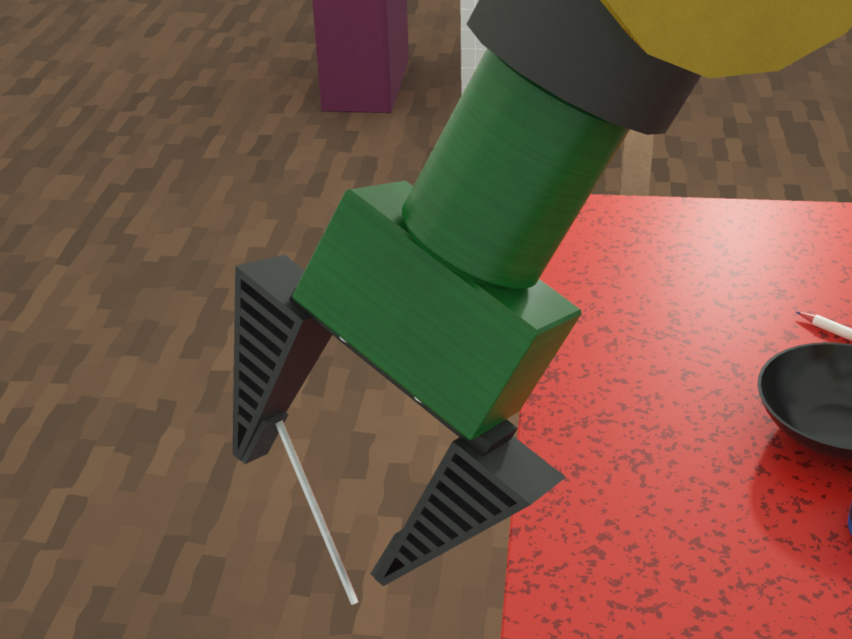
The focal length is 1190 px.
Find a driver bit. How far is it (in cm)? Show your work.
Pixel: (317, 512)
Opposite edges: (278, 422), (355, 604)
Apparent span = √((355 − 278)² + (604 − 422)²) = 198 px
Physical span ≈ 7.4 cm
Distance from the camera = focal length × physical span ÷ apparent span = 1190 × 7.4 ÷ 198 = 44.5 cm
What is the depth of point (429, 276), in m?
0.384
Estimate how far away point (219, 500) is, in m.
2.194
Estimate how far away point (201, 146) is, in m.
3.406
